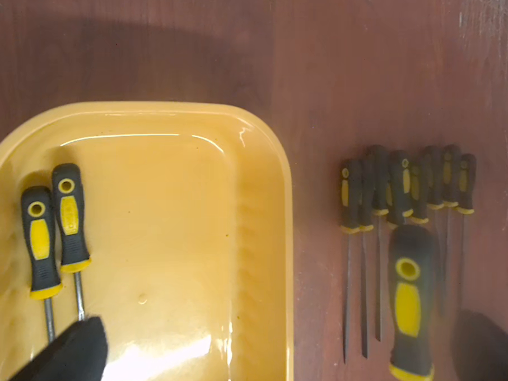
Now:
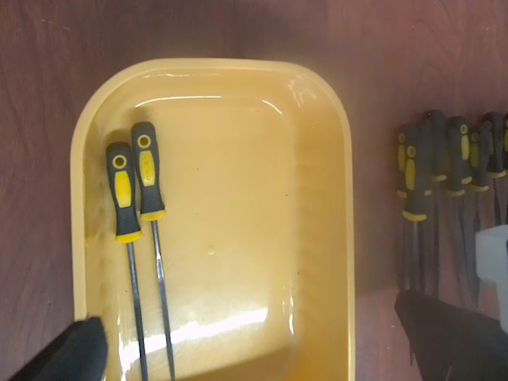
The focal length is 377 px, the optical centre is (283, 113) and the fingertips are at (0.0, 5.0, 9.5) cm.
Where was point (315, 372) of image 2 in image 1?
out of view
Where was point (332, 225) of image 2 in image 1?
[271, 270]
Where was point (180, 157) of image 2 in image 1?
[109, 199]
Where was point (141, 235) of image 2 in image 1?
[62, 288]
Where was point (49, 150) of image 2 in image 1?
out of view
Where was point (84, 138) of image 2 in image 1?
out of view
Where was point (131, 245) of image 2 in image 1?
[49, 300]
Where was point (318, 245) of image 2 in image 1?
[257, 289]
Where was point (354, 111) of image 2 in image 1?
[297, 148]
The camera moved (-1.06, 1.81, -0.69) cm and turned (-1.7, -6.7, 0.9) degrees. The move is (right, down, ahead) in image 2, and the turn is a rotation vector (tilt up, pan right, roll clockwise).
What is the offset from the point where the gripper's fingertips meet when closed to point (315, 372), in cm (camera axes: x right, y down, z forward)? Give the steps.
In image 1: out of view, so can't triangulate
Depth ≈ 27.4 cm
Right of the camera ≈ 2.3 cm
Down from the camera ≈ 17.6 cm
Offset = (right, down, depth) - fingertips = (2.3, 17.6, 27.4) - (0.0, 5.0, 9.5) = (2.3, 12.6, 17.9) cm
Between the fingers? no
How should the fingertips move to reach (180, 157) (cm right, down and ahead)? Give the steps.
In image 1: (109, 199)
Lens distortion: small, but non-square pixels can throw off triangulation
Depth ≈ 27.0 cm
Right of the camera ≈ -7.4 cm
Down from the camera ≈ 2.9 cm
Offset = (right, down, depth) - fingertips = (-7.4, 2.9, 27.0) - (0.0, 5.0, 9.5) = (-7.4, -2.1, 17.5) cm
Between the fingers? no
